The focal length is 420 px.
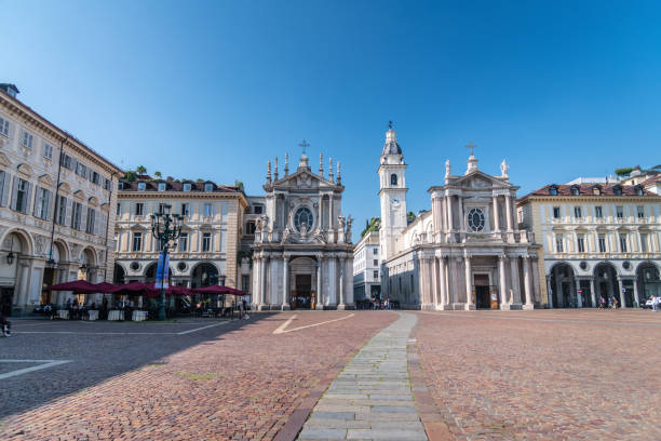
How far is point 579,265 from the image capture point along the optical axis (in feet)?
172

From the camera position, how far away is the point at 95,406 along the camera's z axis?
6578mm

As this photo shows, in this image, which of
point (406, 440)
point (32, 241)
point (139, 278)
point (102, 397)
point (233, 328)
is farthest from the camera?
point (139, 278)

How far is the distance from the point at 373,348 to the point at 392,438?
8.19m

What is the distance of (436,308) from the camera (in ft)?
164

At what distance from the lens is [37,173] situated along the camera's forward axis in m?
29.6

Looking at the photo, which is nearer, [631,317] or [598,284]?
[631,317]

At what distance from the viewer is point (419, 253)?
52.1 metres

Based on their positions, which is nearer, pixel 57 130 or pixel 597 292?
pixel 57 130

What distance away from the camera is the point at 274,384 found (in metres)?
8.23

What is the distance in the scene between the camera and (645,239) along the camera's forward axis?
173 feet

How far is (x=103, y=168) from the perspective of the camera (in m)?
38.6

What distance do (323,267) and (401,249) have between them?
969 inches

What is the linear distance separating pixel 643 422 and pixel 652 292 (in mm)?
59127

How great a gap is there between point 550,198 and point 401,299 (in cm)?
2483

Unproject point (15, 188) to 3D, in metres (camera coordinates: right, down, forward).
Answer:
(-20.66, -2.09, 27.38)

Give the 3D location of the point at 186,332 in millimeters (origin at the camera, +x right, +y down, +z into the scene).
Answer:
(-6626, 5137, 19172)

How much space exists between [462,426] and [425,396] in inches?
57.3

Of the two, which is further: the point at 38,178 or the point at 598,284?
the point at 598,284

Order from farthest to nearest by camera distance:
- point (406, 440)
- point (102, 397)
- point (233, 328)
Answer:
point (233, 328), point (102, 397), point (406, 440)

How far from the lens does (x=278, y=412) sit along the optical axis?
6312mm

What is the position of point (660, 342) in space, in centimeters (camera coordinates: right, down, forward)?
(1136, 418, 1436)

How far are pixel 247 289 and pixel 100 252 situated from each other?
19.9 m
